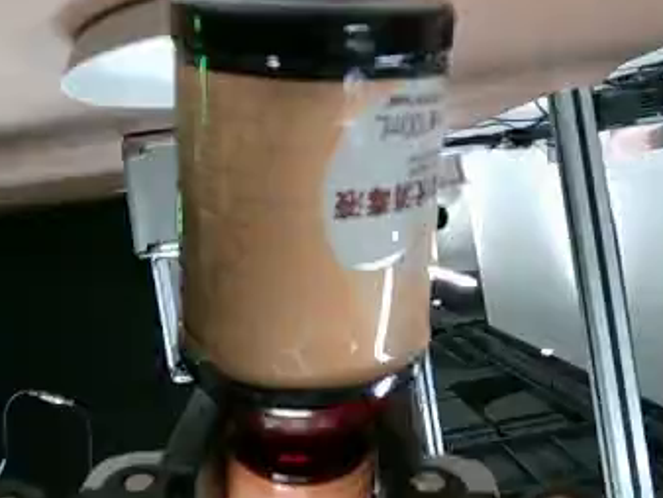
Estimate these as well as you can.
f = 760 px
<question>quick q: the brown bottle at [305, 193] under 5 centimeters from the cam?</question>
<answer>No.</answer>
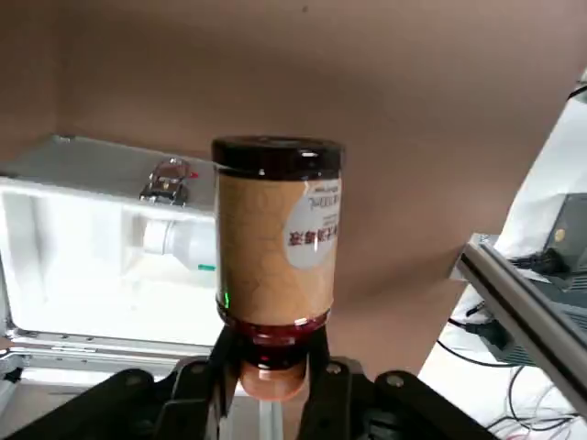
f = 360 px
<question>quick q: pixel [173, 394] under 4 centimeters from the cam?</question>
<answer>No.</answer>
